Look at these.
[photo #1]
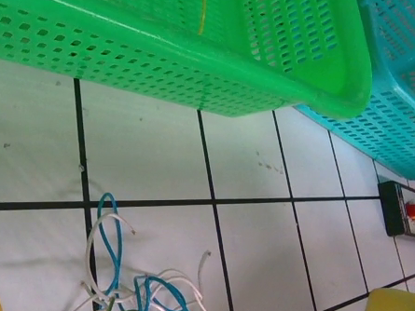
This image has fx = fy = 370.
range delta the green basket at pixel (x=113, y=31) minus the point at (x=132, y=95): -121 mm
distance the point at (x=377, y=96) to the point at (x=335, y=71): 72 mm
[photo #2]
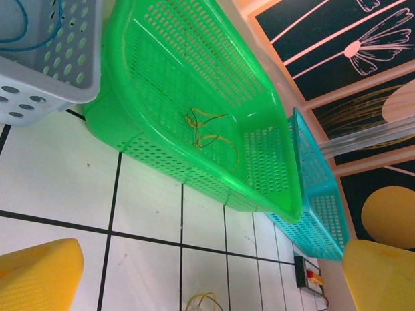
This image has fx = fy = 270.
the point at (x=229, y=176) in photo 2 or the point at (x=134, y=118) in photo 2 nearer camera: the point at (x=134, y=118) in photo 2
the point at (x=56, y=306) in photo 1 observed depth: 172 mm
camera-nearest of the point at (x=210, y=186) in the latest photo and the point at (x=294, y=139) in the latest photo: the point at (x=210, y=186) in the latest photo
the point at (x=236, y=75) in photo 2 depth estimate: 457 mm
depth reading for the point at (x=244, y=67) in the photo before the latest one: 166 mm
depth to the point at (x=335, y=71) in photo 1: 278 mm
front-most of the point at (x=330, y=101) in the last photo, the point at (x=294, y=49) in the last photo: the point at (x=294, y=49) in the last photo
